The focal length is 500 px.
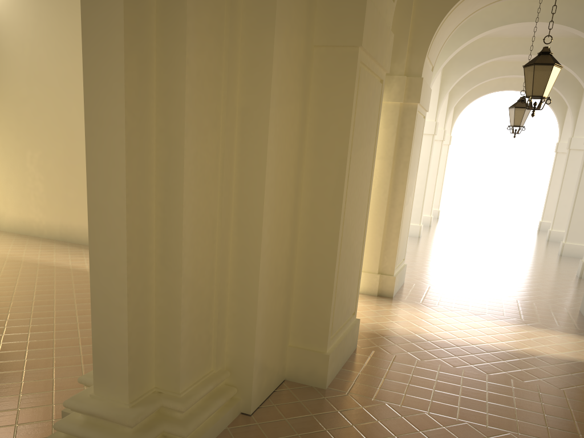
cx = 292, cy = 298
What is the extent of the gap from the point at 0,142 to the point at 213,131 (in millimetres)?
10953

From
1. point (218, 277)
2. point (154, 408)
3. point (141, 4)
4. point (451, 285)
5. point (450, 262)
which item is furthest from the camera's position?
point (450, 262)

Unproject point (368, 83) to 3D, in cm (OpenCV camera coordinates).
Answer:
(81, -229, 532)

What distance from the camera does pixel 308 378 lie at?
5.74m

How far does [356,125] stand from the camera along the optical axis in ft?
17.0

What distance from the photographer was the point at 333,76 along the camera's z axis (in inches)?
193

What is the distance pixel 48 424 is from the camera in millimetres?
4568

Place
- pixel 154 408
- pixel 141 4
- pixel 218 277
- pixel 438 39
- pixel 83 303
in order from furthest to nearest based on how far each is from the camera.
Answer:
1. pixel 438 39
2. pixel 83 303
3. pixel 218 277
4. pixel 154 408
5. pixel 141 4

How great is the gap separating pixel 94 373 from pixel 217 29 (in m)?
2.89

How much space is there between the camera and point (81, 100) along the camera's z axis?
37.1 ft

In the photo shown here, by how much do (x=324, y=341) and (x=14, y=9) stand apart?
11.3 metres

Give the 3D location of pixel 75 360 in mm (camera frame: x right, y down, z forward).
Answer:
(-2562, 728, 5912)

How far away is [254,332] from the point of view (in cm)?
476

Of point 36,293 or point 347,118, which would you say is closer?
point 347,118

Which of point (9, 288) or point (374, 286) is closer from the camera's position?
point (9, 288)

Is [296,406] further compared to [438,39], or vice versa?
[438,39]

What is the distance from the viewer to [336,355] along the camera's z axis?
5.89 m

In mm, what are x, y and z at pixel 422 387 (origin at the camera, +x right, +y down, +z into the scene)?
(1552, 1058, 5948)

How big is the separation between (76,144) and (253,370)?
9.26 m

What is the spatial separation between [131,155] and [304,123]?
6.75ft

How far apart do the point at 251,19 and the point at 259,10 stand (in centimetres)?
9

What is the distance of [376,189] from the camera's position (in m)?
9.34

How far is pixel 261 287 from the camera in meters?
4.69
